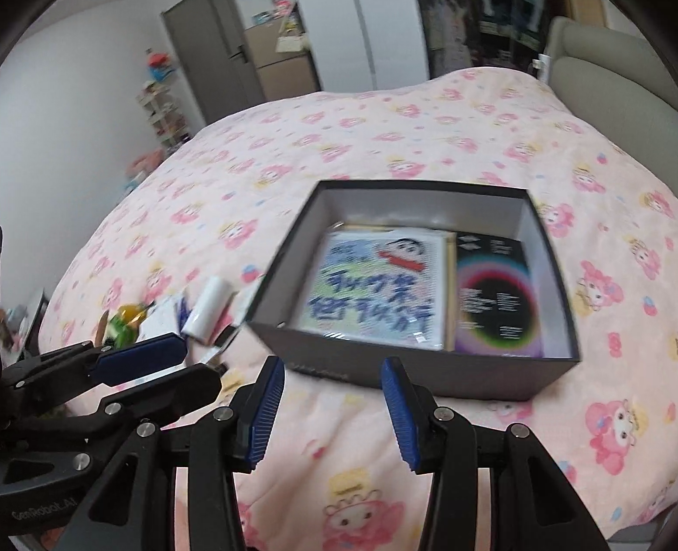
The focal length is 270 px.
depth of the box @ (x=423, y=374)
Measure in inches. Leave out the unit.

8.2

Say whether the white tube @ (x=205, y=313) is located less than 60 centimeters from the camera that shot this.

yes

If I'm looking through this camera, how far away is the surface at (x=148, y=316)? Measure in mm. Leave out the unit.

383

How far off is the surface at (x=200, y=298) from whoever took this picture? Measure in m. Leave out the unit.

0.362

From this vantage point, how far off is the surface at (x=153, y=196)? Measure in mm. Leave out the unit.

741

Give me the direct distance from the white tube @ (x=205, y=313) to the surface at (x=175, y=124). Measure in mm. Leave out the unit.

2625

